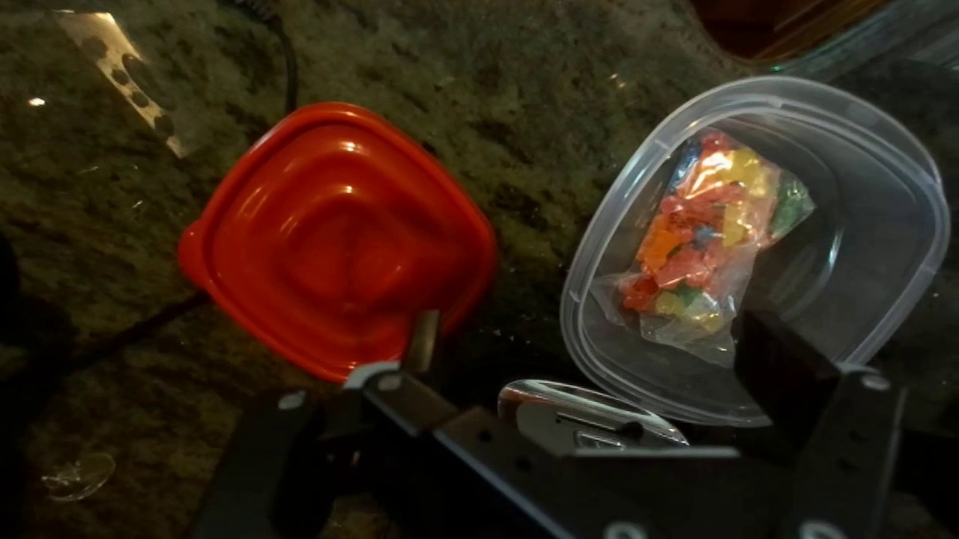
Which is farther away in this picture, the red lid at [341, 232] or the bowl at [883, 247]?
the red lid

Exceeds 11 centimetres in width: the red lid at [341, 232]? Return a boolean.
true

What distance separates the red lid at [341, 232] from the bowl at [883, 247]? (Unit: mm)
285 millimetres

